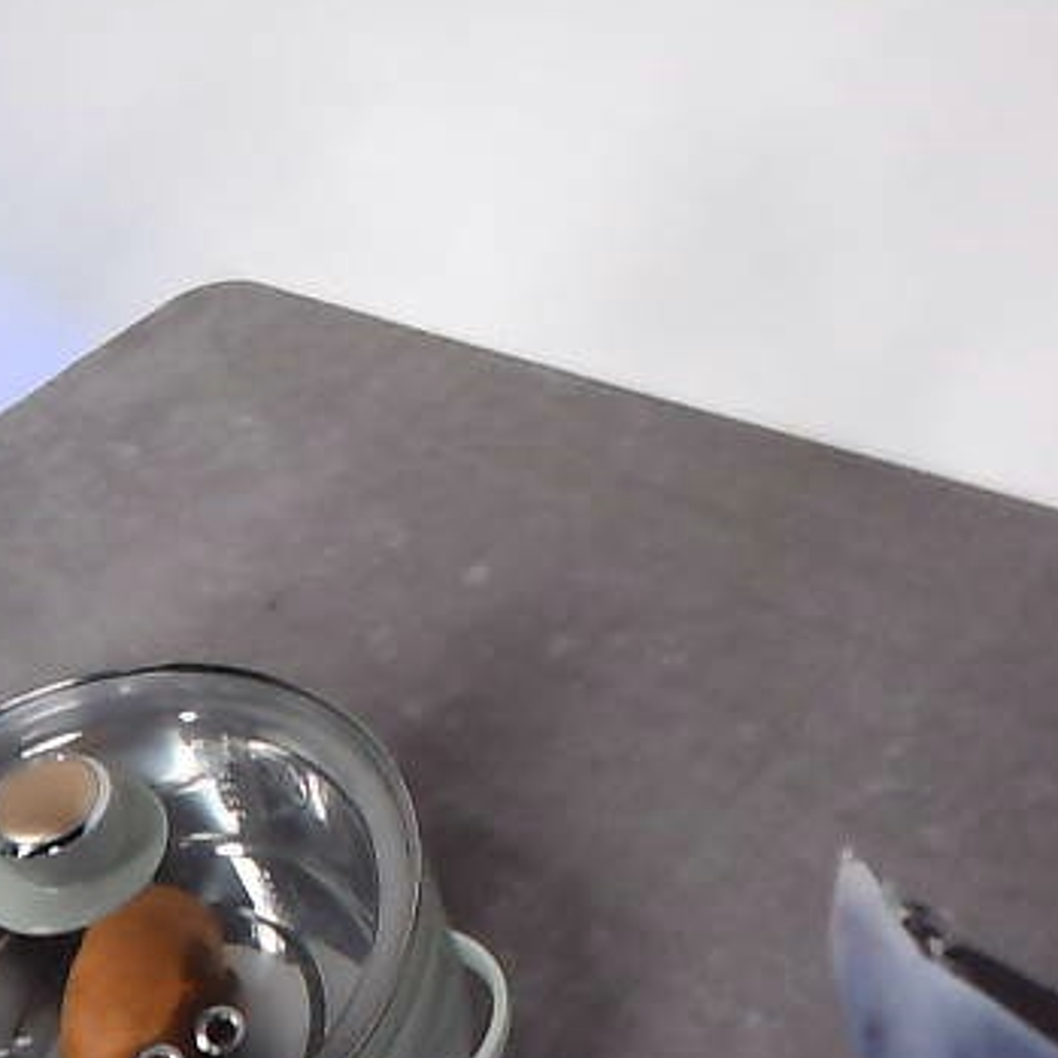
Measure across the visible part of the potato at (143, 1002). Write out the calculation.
Actual size ≈ 5.0 cm
Opposite edges: (71, 970), (193, 1025)
Size in pixels = √((193 - 71)² + (1025 - 970)²) = 134 px
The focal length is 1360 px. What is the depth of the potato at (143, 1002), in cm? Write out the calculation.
Distance from the camera = focal length × actual size / size in pixels = 1360 × 5.0 / 134 = 50.7 cm
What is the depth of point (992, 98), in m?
0.65
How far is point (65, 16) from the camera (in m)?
1.03
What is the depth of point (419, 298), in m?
0.99
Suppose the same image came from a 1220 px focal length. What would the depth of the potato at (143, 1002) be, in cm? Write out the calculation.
Distance from the camera = focal length × actual size / size in pixels = 1220 × 5.0 / 134 = 45.5 cm
